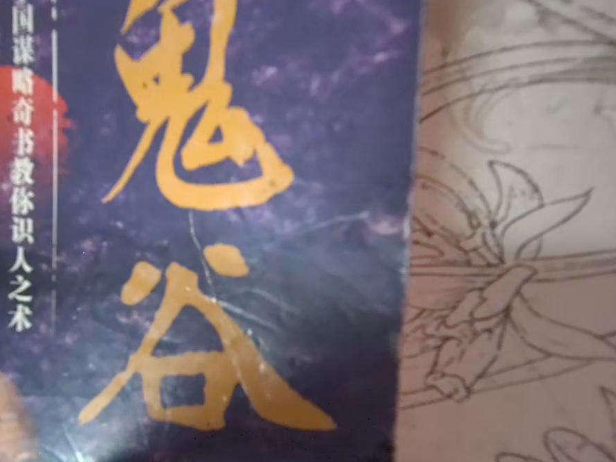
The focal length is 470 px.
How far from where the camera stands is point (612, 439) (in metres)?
0.095

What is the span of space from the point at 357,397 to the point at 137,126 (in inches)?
2.35

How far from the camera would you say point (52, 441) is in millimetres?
80

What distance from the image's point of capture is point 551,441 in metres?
0.096

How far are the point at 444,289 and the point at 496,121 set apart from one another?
0.030 m

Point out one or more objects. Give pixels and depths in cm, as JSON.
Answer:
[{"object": "worn portrait book", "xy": [55, 233], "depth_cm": 8.4}]

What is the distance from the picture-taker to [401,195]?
7.8 cm

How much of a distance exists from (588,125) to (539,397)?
46 millimetres

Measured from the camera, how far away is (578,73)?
9.8cm

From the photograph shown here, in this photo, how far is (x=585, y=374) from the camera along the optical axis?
0.096 metres

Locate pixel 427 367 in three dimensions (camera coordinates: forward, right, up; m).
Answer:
(0.098, 0.022, -0.025)

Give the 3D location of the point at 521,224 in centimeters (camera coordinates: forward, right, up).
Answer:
(9.7, 3.7, 0.0)

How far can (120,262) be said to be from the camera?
84 mm

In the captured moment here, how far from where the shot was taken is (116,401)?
0.082 meters

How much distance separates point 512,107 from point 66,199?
0.278 ft
